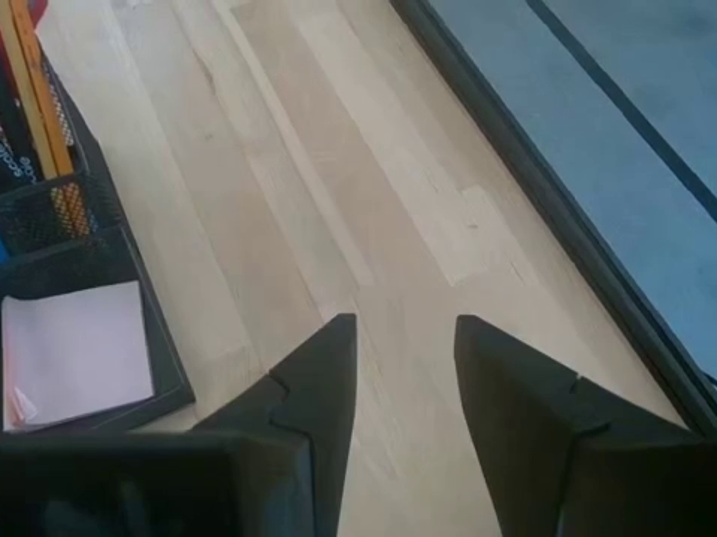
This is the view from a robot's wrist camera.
If the robot shifts sideways to the camera's left, does it go away from or toward the organizer at (56,218)? Answer in JSON.
Answer:
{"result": "toward"}
Would the horizontal pixel coordinate of the centre be larger than that of the organizer at (56,218)? Answer in JSON.
Answer:
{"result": "yes"}
